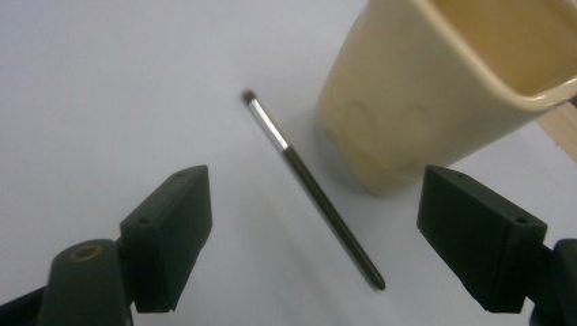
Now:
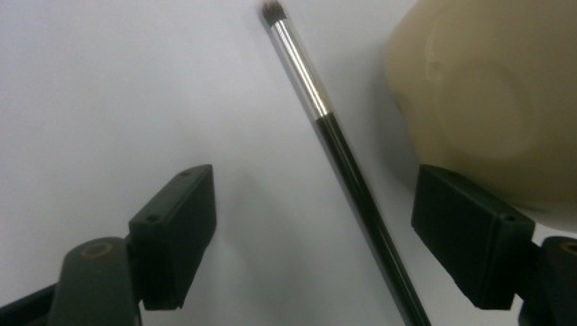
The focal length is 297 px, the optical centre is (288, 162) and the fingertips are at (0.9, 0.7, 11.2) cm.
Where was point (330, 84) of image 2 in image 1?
[287, 130]
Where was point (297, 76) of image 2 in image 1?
[267, 128]
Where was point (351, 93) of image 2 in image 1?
[301, 134]
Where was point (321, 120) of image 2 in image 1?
[285, 151]
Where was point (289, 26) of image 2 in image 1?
[260, 102]
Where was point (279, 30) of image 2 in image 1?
[254, 105]
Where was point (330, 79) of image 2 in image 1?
[287, 128]
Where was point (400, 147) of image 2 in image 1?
[337, 164]
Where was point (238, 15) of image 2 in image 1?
[226, 98]
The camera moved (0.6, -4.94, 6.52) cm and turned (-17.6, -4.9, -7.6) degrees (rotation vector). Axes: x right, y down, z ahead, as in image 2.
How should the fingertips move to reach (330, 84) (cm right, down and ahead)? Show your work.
In image 1: (287, 130)
Lens distortion: small
Without the rotation = (287, 130) rotated by (17.6, 4.9, 7.6) degrees = (325, 33)
Shift in y = 33 − 84 = -51 px
Pixels from centre = 33 − 162 = -129 px
Depth = (focal length × move down − pixels from centre × move ahead) / shift = (297 × (-4.94) − (-129) × 6.52) / (-51) = (-1467.18 − (-841.08)) / (-51) = -626.1 / (-51) = 12.3 cm
Right of the camera = (x − centre x) × depth / focal length = (330 − 288) × 12.3 / 297 = 1.7 cm
Down from the camera = (y − centre y) × depth / focal length = (84 − 162) × 12.3 / 297 = -3.2 cm
From the fingertips = (right, down, depth) − fingertips = (1.7, -3.2, 12.3) − (0.9, 0.7, 11.2) = (0.8, -3.9, 1.1) cm
Between the fingers? no
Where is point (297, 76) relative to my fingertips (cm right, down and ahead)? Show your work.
In image 1: (267, 128)
Lens distortion: small
Without the rotation = (267, 128) rotated by (17.6, 4.9, 7.6) degrees = (303, 28)
Shift in y = 28 − 76 = -48 px
Pixels from centre = 28 − 162 = -134 px
Depth = (focal length × move down − pixels from centre × move ahead) / shift = (297 × (-4.94) − (-134) × 6.52) / (-48) = (-1467.18 − (-873.68)) / (-48) = -593.5 / (-48) = 12.4 cm
Right of the camera = (x − centre x) × depth / focal length = (297 − 288) × 12.4 / 297 = 0.4 cm
Down from the camera = (y − centre y) × depth / focal length = (76 − 162) × 12.4 / 297 = -3.6 cm
From the fingertips = (right, down, depth) − fingertips = (0.4, -3.6, 12.4) − (0.9, 0.7, 11.2) = (-0.5, -4.3, 1.2) cm
Between the fingers? no
